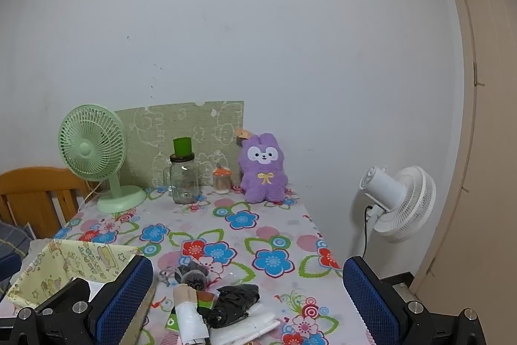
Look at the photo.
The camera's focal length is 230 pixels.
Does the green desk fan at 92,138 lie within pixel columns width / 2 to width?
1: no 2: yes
1: no
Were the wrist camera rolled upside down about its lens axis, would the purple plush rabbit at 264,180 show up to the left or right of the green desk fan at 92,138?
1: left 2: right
1: left
